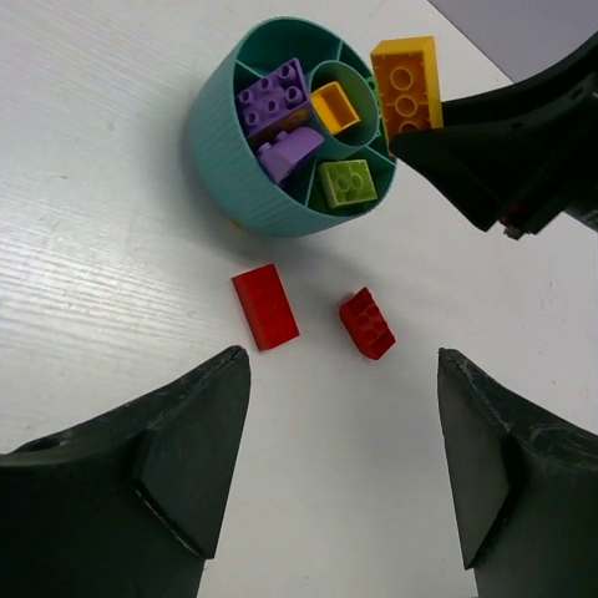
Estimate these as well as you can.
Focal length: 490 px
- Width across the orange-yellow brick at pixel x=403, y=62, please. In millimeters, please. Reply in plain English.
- 35 mm or so.
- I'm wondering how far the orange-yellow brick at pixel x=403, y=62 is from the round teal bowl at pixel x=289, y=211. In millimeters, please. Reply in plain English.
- Estimated: 123 mm.
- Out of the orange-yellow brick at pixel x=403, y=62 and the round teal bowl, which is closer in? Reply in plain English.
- The closer one is the orange-yellow brick.
